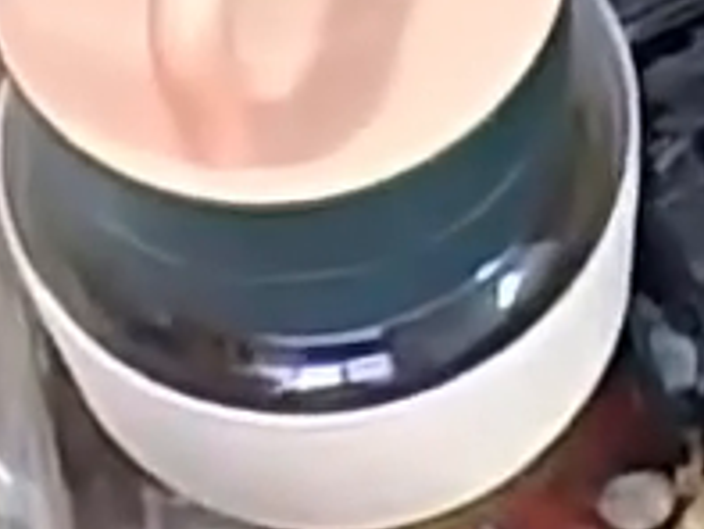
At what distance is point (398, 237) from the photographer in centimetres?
22.0

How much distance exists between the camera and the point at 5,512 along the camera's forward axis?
295mm

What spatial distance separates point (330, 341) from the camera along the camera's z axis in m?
0.24

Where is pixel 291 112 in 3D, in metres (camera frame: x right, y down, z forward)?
(-0.006, -0.015, 0.211)

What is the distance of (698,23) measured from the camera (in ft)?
1.03

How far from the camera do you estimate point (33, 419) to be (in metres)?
0.30

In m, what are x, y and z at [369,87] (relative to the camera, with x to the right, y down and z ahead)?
(0.002, -0.017, 0.210)

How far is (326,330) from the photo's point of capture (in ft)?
0.77

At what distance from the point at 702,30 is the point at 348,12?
110 mm

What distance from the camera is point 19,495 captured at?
29.5 centimetres

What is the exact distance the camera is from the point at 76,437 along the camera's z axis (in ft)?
0.99

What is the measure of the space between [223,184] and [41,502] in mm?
100

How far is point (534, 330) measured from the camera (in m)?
0.24

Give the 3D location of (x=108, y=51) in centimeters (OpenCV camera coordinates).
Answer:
(-2.4, -2.1, 21.5)
